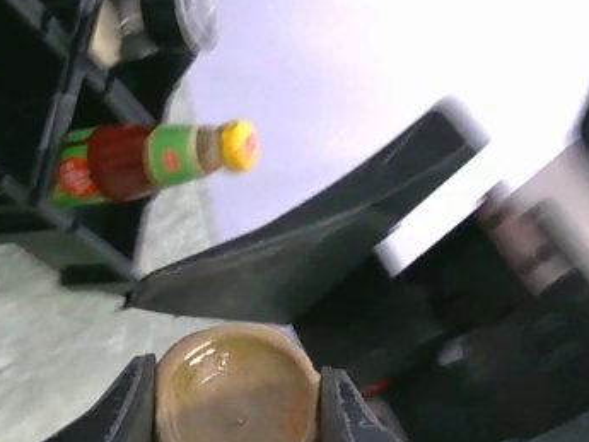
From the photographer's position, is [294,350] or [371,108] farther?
[371,108]

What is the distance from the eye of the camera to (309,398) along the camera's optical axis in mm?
129

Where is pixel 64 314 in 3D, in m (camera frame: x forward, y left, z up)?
(0.542, 0.191, -0.078)

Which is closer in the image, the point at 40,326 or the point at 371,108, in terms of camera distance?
the point at 40,326

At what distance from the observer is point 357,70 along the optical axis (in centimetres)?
73.4

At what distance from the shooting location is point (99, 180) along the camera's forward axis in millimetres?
455

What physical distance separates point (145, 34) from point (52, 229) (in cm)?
17.5

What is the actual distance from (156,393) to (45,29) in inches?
15.08

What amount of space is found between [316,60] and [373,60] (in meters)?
0.062

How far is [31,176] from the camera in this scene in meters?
0.424

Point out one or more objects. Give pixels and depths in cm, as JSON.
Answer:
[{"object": "brown bottle", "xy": [236, 415], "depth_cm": 12.7}]

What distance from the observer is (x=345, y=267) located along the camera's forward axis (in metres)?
0.244

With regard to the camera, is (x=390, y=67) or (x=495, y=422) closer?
(x=495, y=422)

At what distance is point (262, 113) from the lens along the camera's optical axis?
777 mm

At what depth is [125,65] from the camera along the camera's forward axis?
65.4cm

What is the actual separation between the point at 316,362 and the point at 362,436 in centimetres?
15.3

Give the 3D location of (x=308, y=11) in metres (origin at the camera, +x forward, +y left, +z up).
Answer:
(0.739, -0.014, 0.220)

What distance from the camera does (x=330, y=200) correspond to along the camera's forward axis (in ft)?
0.733
